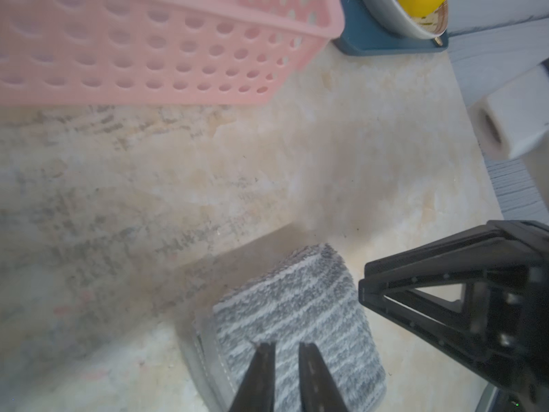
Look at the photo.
- pixel (278, 359) depth beyond pixel (499, 323): 4.2cm
- pixel (298, 341) depth beyond pixel (194, 36): 4.3cm
- pixel (265, 91) depth beyond the pink basket near (122, 53): 7.1cm
- distance camera to pixel (167, 81): 13.1cm
- pixel (499, 323) to the pink basket near (122, 53) dist: 20.4cm
